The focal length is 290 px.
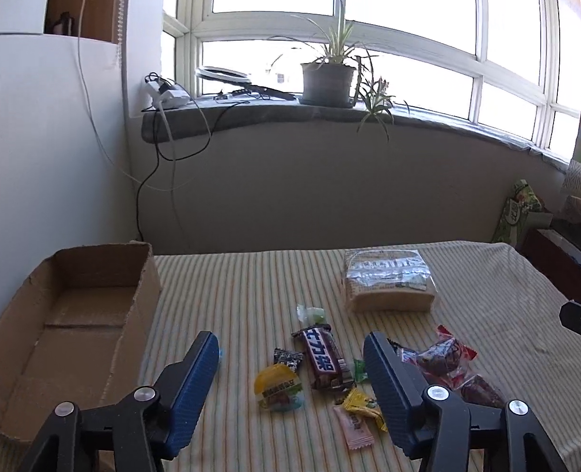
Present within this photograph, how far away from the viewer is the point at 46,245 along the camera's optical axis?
338 mm

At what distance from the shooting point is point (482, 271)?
39.8 cm

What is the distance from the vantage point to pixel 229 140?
2.156 ft

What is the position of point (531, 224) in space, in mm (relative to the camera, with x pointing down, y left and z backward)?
(-61, -822, -746)

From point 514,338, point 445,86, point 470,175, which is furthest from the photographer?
point 445,86

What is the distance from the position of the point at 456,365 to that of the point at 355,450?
0.122 m

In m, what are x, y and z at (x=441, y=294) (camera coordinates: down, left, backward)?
(0.076, -0.204, -0.350)

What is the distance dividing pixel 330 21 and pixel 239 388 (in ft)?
4.981

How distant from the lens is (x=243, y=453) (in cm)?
17.4

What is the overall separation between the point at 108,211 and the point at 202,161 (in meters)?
0.250

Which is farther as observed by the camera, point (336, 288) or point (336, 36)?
point (336, 36)

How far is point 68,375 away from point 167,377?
246mm

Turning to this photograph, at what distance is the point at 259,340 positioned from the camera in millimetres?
284

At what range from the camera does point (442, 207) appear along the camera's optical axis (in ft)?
2.657

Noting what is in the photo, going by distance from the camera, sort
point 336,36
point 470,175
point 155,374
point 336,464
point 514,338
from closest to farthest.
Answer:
point 336,464
point 155,374
point 514,338
point 336,36
point 470,175

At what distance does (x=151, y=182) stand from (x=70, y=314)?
1.475 feet

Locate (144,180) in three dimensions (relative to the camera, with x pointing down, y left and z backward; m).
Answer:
(-0.136, 0.340, -0.618)

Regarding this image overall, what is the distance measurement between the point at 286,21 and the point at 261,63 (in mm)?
254

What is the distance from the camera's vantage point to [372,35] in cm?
118.7

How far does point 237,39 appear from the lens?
1156 millimetres

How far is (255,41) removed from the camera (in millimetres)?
1183

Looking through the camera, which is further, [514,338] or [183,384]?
[514,338]

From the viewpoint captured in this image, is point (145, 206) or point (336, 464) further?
point (145, 206)
